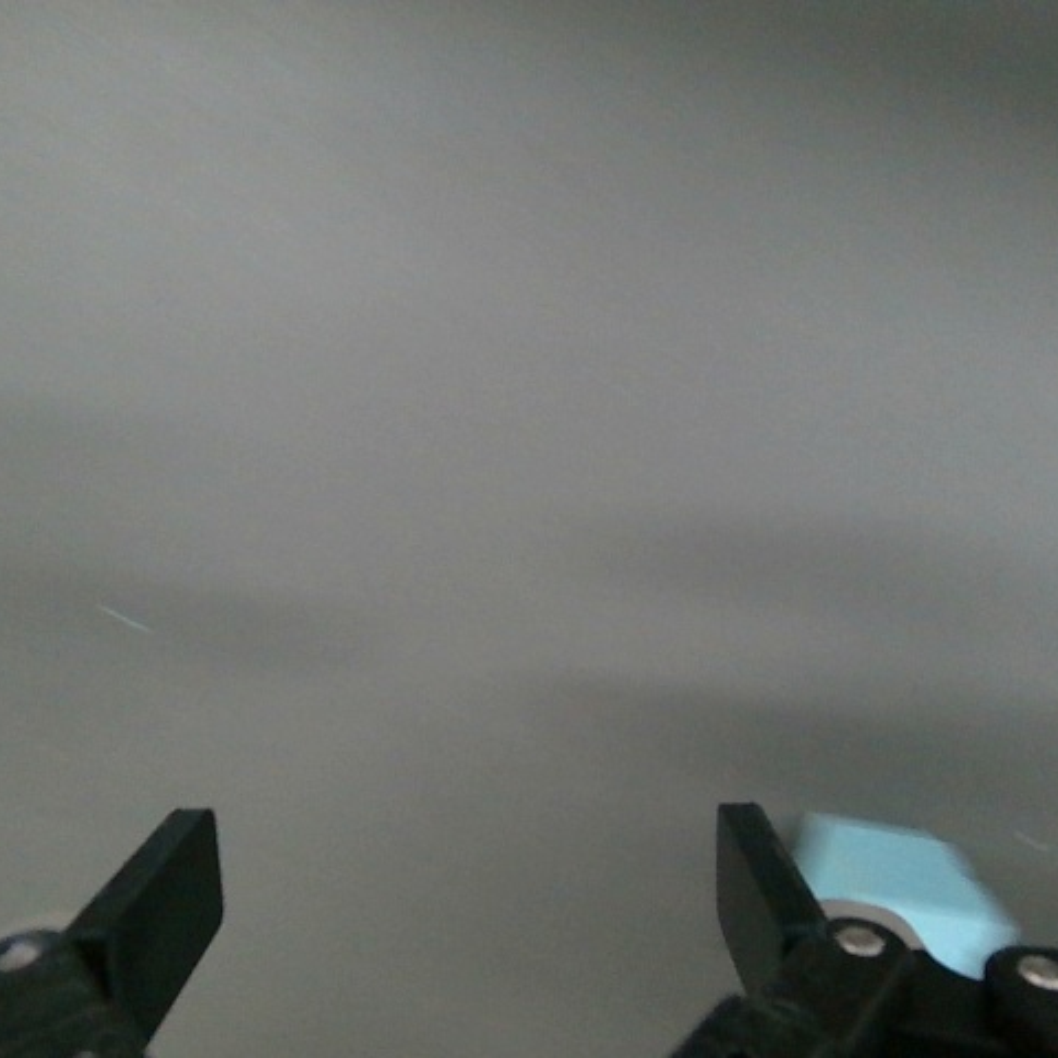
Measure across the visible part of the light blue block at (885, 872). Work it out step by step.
True size ≈ 10.3 cm
Edges: (803, 829), (1014, 940)
Size in the image = √((1014 − 803)² + (940 − 829)²) = 238 px
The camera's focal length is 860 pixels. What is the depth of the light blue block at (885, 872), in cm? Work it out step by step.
Depth = focal length × true size ÷ size in the image = 860 × 10.3 ÷ 238 = 37.2 cm
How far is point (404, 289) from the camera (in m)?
0.34
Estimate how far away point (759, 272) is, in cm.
33.4
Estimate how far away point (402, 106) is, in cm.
32.4
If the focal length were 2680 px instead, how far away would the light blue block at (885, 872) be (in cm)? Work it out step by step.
Depth = focal length × true size ÷ size in the image = 2680 × 10.3 ÷ 238 = 116.0 cm
